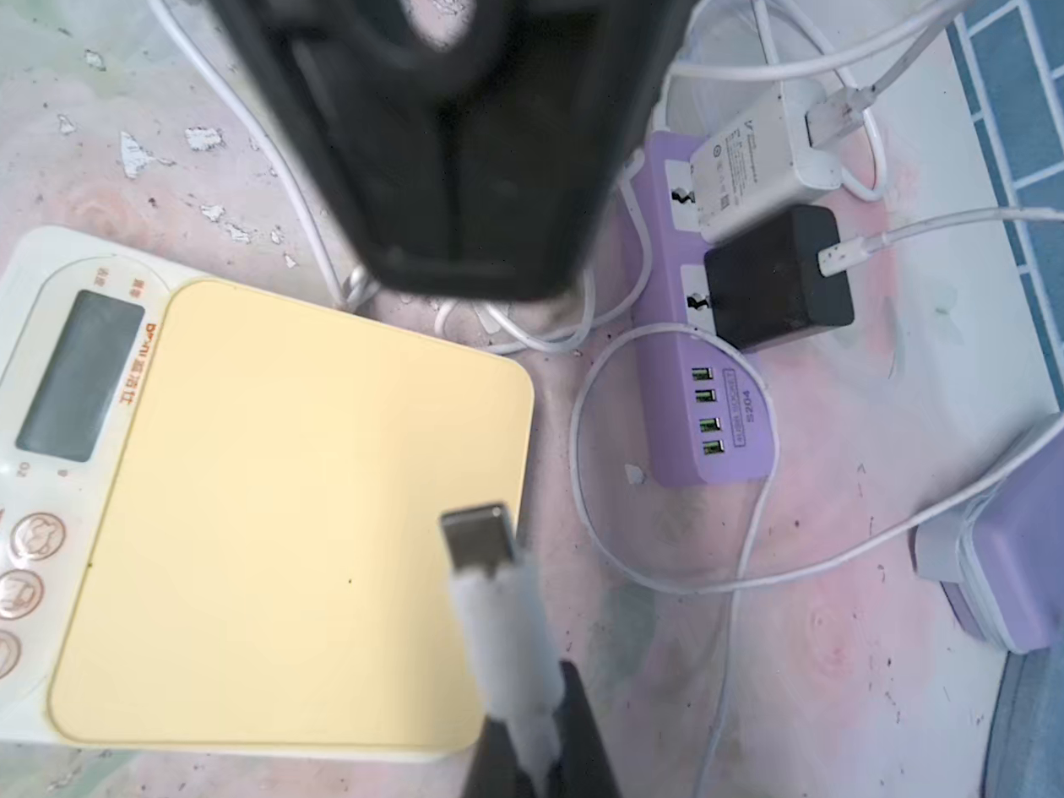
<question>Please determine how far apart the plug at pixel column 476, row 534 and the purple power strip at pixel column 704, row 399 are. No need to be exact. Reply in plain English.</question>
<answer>I'd say 20 centimetres.</answer>
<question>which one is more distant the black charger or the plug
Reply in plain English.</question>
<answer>The black charger.</answer>
